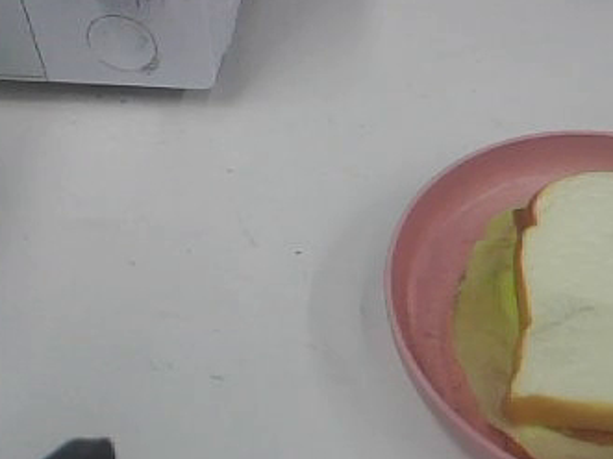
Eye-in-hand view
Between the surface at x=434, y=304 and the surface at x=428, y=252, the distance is 3 centimeters.
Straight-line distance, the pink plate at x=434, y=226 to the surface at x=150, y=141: 17 centimeters.
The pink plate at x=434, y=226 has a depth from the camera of 45 centimeters.
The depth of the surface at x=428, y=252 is 44 centimeters.
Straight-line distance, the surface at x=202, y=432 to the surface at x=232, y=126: 19 centimeters.
